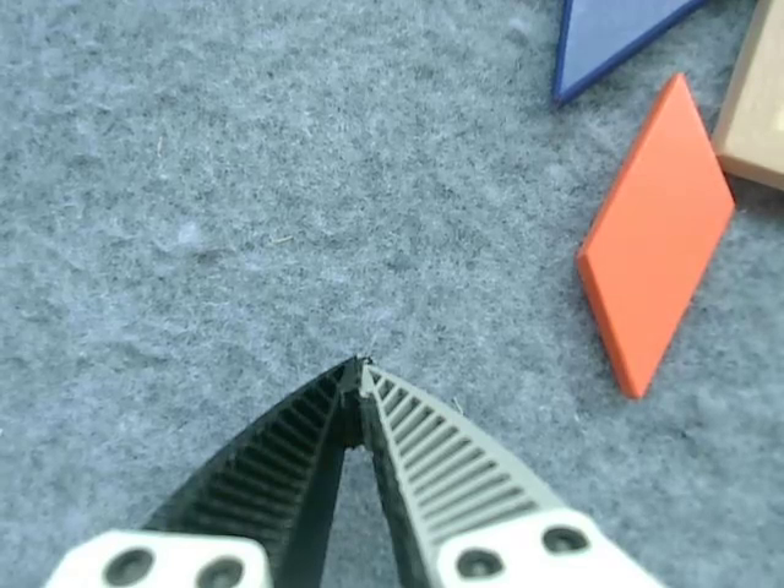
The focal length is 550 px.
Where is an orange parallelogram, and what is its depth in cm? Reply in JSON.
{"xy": [663, 219], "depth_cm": 12.4}
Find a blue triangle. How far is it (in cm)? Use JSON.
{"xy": [603, 31], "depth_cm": 12.8}
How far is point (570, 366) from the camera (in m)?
0.131
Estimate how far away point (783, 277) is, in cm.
13.0
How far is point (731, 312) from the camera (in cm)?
13.0
